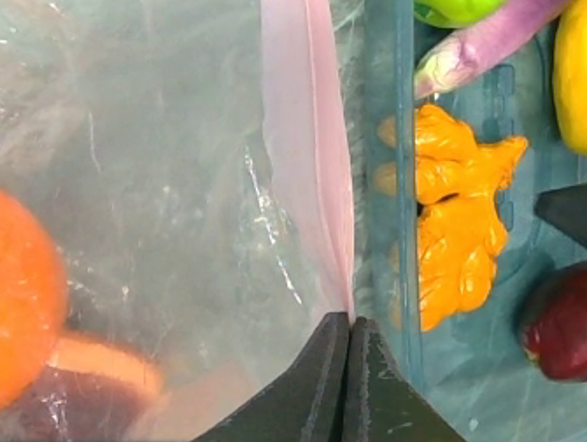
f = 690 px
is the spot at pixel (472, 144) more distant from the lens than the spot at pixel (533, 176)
Nope.

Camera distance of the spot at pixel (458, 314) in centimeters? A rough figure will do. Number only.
43

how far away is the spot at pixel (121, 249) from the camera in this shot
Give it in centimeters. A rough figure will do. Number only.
33

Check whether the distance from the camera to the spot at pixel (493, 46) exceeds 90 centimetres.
Nope.

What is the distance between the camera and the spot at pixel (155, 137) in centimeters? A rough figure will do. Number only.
33

